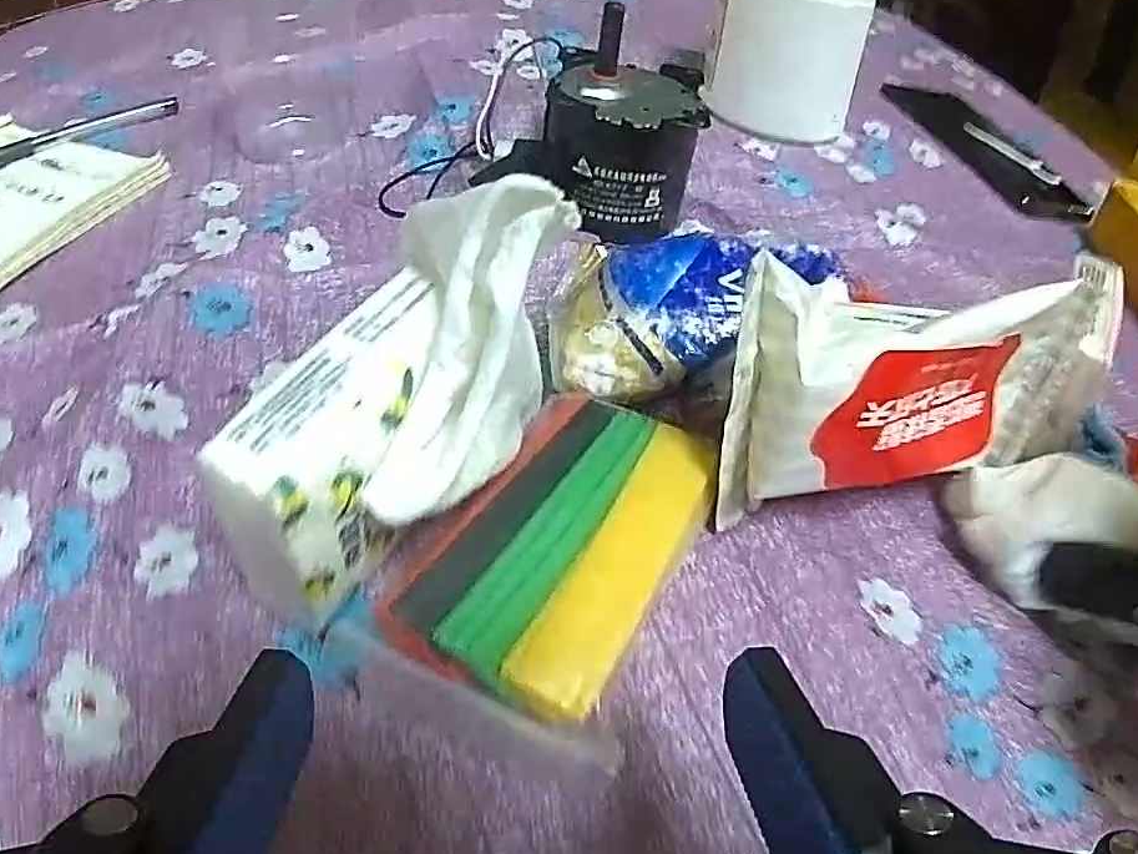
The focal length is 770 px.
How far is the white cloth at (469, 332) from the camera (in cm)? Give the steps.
Actual span ≈ 6.9 cm
Opposite edges: (433, 513), (500, 180)
Span in pixels = √((500 − 433)² + (513 − 180)²) = 340 px
Depth = focal length × actual span / span in pixels = 770 × 6.9 / 340 = 15.6 cm
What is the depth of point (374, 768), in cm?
14.6
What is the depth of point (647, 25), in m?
0.457
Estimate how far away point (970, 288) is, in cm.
27.3
